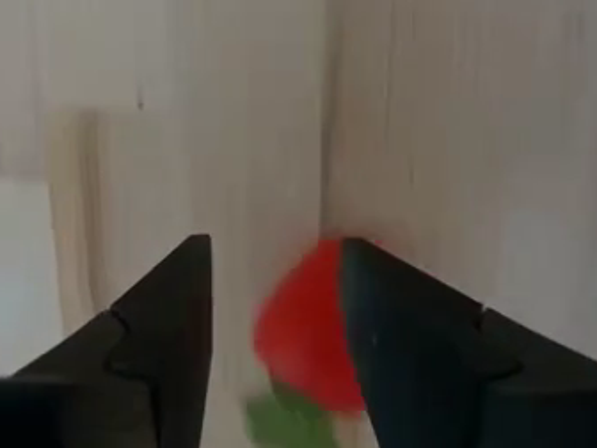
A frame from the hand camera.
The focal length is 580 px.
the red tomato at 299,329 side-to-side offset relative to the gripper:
1.1 cm to the right
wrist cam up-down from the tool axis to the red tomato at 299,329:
4.1 cm down
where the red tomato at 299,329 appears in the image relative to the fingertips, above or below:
below
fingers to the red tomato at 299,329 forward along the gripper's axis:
3.7 cm
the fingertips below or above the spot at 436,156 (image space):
below
